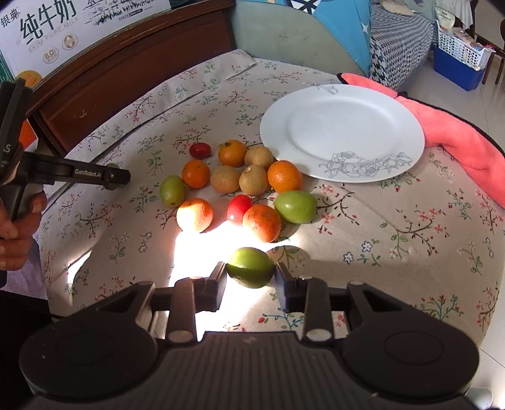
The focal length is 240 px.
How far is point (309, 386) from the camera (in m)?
0.039
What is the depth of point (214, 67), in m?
0.416
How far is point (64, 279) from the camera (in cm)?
21.1
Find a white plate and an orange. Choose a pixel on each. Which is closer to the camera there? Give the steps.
White plate: pixel (341, 133), depth ~ 25.6 cm
Orange: pixel (284, 177), depth ~ 20.4 cm
Compare the depths: 20.4 < 25.6
Answer: orange
